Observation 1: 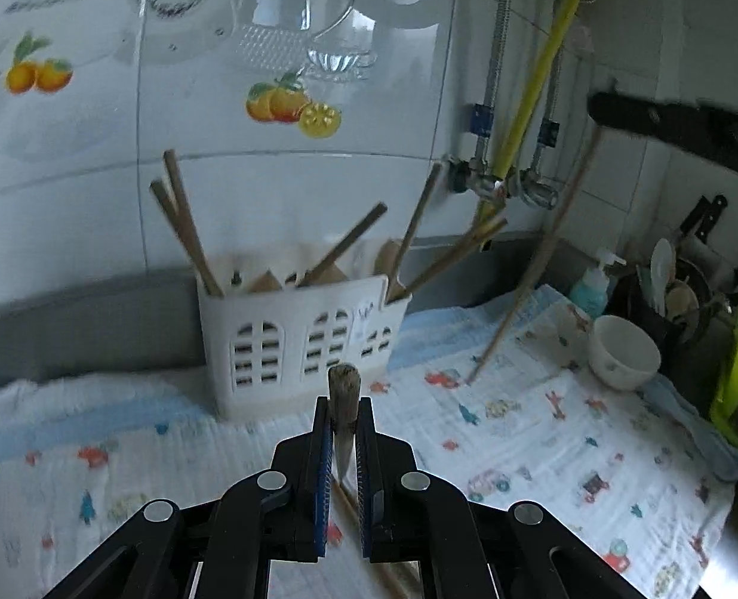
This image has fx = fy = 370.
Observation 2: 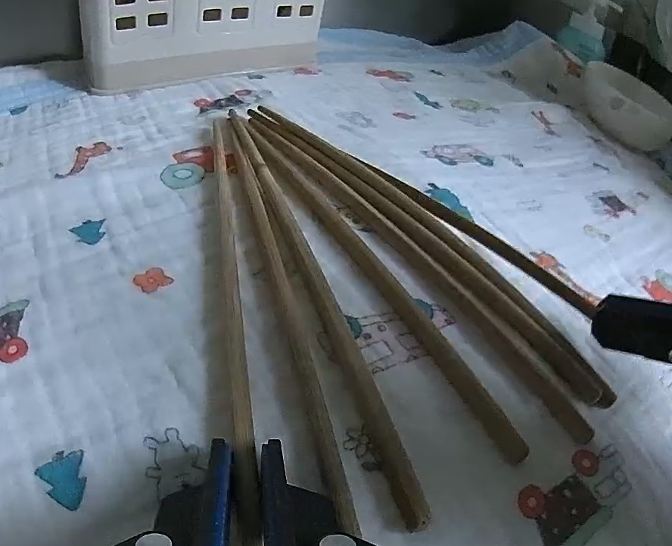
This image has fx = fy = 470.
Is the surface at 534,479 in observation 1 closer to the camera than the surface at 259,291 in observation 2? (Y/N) N
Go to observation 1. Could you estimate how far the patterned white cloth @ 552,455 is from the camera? 12.9 in
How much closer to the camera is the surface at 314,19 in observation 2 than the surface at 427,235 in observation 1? 5.6 in
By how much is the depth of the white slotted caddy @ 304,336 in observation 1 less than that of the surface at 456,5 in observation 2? 9.4 in
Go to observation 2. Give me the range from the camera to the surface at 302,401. 5.5 in
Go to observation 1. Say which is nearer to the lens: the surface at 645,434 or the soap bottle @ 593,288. the surface at 645,434
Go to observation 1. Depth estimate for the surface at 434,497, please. 2.8 in
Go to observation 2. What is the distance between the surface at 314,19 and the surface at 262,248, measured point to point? 10.3 in
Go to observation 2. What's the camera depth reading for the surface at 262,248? 7.3 in
